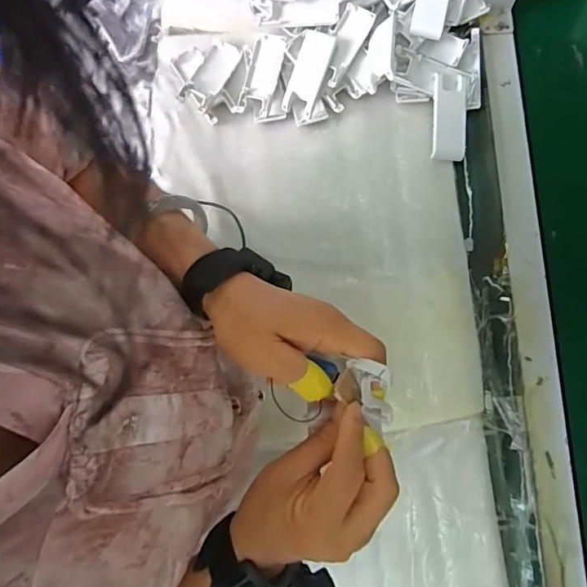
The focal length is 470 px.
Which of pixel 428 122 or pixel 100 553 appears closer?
pixel 100 553

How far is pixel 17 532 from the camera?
0.724 feet

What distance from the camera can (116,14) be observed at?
2.462ft

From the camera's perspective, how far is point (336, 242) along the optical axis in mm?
541

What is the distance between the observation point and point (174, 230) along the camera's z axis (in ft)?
1.16

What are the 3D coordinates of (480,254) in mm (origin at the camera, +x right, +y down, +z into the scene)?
(217, -46, 526)

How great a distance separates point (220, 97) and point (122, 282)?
364 millimetres

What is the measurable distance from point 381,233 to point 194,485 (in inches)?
13.35

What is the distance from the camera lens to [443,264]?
515mm

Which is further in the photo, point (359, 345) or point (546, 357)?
point (546, 357)

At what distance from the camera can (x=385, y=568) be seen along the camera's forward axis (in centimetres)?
50.1

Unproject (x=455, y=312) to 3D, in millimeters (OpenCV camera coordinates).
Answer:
(178, 19, 501)

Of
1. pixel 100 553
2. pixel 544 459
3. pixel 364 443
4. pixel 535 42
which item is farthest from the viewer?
pixel 535 42

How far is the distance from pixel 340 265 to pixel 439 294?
0.12m

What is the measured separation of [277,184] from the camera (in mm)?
557

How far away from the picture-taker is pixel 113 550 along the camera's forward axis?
10.17 inches

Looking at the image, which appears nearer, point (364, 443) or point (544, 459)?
point (364, 443)

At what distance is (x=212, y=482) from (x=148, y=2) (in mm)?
734

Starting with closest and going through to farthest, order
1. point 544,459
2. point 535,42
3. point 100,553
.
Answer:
point 100,553 → point 544,459 → point 535,42

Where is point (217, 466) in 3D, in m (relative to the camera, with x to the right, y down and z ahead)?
(-0.049, 0.114, 0.329)

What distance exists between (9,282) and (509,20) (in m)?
0.61

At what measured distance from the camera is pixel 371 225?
0.54m
